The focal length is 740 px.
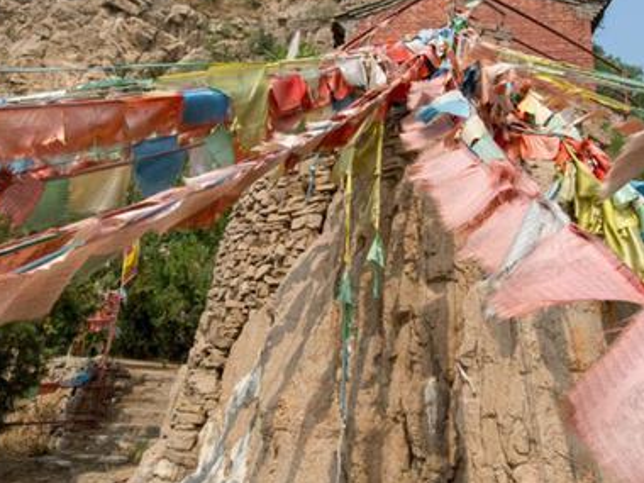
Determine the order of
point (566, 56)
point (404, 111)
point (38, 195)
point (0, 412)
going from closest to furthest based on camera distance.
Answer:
1. point (38, 195)
2. point (404, 111)
3. point (566, 56)
4. point (0, 412)

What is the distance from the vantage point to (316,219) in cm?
774

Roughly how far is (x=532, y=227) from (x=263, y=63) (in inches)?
84.4

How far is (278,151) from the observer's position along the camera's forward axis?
3714mm

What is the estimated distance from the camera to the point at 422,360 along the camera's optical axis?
4846mm

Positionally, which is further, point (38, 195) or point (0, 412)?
point (0, 412)

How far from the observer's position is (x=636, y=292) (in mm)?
2403

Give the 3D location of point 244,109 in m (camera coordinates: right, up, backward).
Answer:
(-0.45, 0.77, -4.28)

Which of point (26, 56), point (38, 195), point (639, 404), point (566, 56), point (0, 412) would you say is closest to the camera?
point (639, 404)

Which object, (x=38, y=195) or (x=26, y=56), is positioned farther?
(x=26, y=56)

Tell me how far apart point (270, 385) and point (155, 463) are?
3.15 meters

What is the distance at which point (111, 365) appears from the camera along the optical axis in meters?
16.7

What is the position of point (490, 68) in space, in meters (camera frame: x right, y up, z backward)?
(1.11, 1.15, -4.99)

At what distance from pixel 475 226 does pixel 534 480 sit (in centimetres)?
134

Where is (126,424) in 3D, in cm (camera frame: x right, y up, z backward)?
(-393, -366, -1487)

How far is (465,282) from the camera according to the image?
4.71 meters

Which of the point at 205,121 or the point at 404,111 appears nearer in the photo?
the point at 205,121

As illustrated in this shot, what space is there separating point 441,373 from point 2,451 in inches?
479

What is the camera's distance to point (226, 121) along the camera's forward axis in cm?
429

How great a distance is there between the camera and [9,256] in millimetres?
2772

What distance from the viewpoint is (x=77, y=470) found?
42.2ft

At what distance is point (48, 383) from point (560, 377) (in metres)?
13.0

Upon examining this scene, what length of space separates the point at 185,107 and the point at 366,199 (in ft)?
6.93
